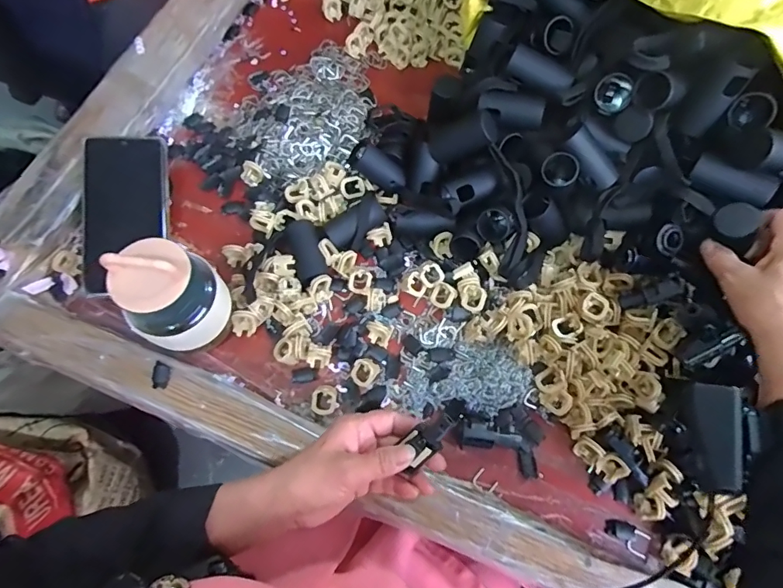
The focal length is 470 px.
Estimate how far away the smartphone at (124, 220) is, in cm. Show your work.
Edge pixels: (105, 137), (105, 293)
Actual size parallel to the image plane ≈ 15.9 cm
Size in the image = 293 - 137 = 156 px
Distance = focal length * actual size / size in the image = 470 * 15.9 / 156 = 47.9 cm
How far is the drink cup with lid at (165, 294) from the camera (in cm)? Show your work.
Edge pixels: (106, 292), (229, 292)
Actual size parallel to the image plane ≈ 10.2 cm
Size in the image = 229 - 106 = 123 px
Distance = focal length * actual size / size in the image = 470 * 10.2 / 123 = 39.0 cm
